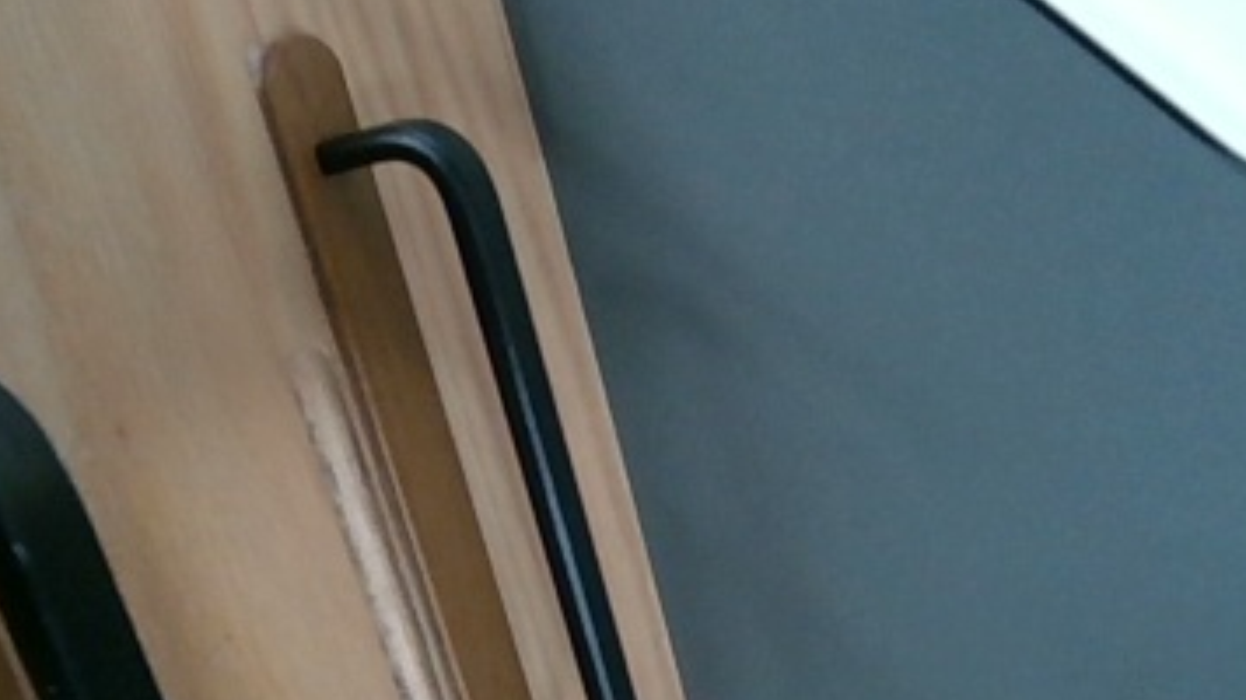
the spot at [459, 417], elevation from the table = 4.3 inches
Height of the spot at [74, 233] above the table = 8.4 inches
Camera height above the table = 14.9 inches
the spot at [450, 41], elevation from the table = 2.0 inches
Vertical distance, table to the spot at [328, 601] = 7.1 inches
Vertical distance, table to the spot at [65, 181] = 8.3 inches
